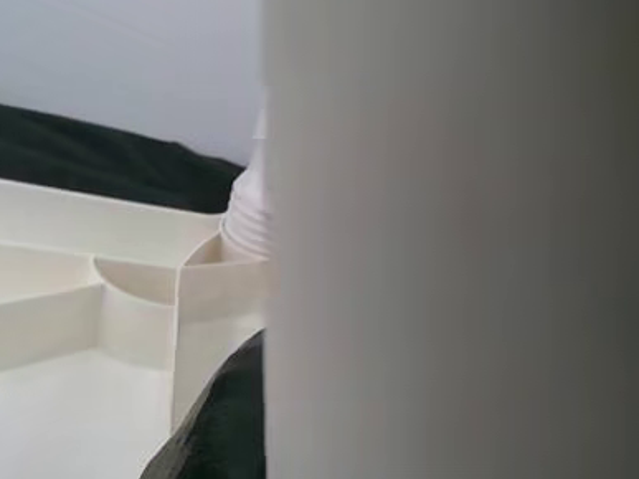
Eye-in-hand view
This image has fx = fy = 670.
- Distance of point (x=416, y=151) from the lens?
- Approx. 56 millimeters.
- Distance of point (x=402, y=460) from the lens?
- Approx. 60 millimeters.
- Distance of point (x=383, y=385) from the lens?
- Approx. 60 millimeters.
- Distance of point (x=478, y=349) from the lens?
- Approx. 56 millimeters.
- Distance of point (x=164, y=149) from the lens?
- Approx. 537 millimeters.
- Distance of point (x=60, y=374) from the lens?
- Approx. 337 millimeters.
